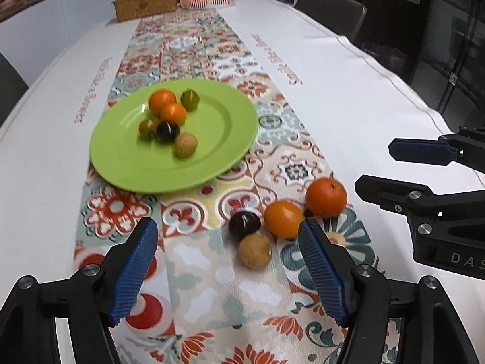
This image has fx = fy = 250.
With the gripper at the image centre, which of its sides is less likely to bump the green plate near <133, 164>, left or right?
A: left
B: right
B

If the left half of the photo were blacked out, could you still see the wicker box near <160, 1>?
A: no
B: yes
A

